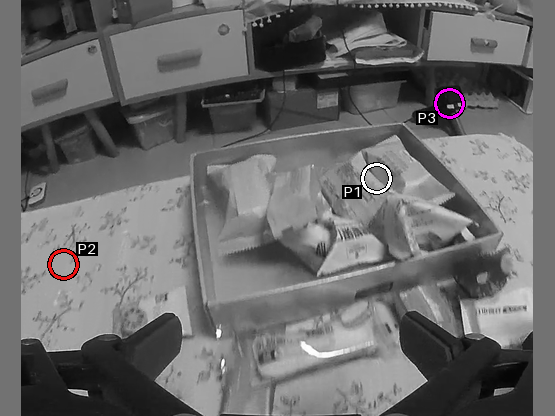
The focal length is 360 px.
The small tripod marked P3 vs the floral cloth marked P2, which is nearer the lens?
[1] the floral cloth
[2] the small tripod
1
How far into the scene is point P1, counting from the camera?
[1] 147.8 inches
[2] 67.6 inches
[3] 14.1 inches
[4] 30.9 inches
3
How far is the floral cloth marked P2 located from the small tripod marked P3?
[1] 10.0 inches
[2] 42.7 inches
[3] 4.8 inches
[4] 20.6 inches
2
